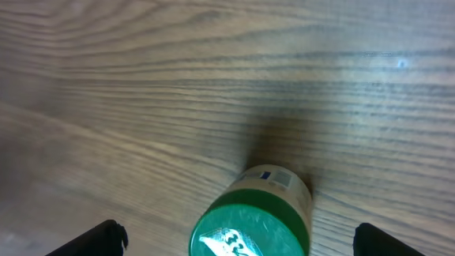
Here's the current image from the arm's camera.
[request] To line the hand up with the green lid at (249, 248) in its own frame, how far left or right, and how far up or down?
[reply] 0.3 centimeters right, 3.1 centimeters down
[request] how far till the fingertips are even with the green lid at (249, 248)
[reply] Approximately 2.2 centimeters
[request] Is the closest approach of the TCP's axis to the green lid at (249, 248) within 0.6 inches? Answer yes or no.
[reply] No
